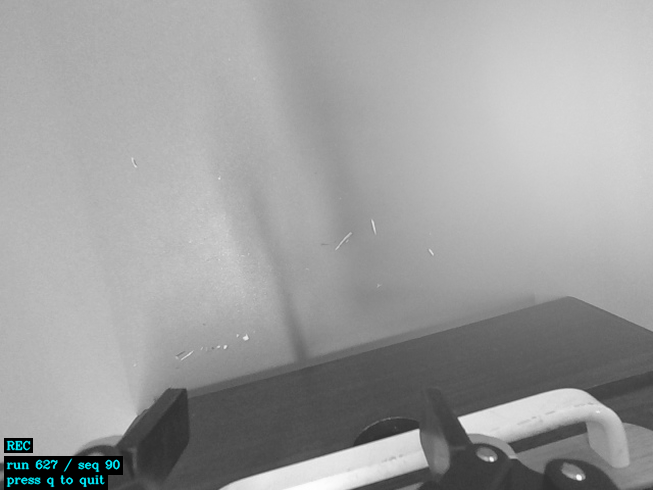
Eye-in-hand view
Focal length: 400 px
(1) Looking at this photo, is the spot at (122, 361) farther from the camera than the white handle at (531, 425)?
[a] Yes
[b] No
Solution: a
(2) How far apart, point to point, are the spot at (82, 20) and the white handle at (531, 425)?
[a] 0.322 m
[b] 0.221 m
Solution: a
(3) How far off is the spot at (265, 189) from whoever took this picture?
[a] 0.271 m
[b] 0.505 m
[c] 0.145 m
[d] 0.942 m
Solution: a
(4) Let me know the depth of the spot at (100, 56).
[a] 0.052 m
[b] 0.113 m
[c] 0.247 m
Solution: c
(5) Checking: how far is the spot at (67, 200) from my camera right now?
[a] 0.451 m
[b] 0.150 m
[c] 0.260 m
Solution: c
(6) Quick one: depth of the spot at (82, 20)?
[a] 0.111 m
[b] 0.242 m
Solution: b
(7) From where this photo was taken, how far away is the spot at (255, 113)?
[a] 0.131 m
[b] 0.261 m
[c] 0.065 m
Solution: b
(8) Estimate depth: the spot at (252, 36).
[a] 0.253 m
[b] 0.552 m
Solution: a
